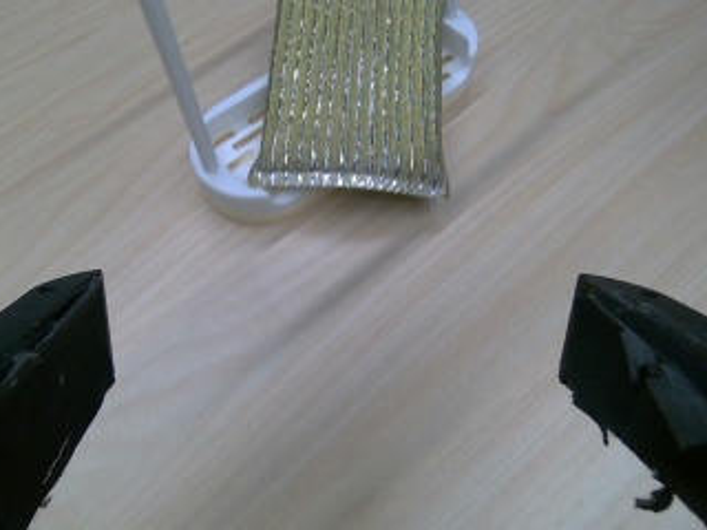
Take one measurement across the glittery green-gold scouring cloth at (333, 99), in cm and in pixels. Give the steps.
True span ≈ 8.9 cm
Edges: (268, 99), (440, 99)
Span in pixels = 440 − 268 = 172 px
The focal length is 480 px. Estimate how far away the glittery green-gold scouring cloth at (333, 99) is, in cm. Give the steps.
Depth = focal length × true span / span in pixels = 480 × 8.9 / 172 = 24.8 cm
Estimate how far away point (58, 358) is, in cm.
7.2
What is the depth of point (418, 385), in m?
0.204
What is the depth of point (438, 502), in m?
0.185
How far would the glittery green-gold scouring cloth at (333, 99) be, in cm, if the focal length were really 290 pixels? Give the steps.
Depth = focal length × true span / span in pixels = 290 × 8.9 / 172 = 15.0 cm
